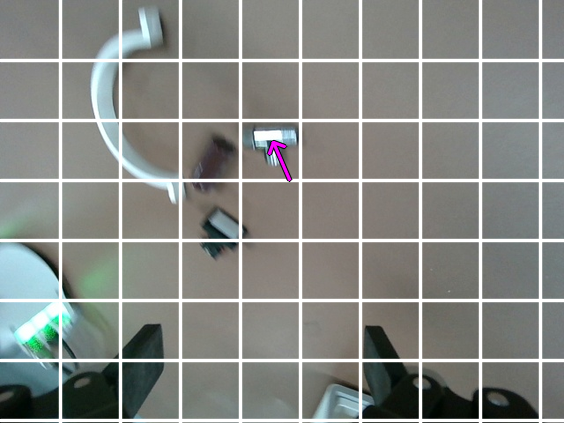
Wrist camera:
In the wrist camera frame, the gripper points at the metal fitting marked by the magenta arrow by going up.
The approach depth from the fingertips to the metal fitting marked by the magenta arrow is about 20 centimeters.
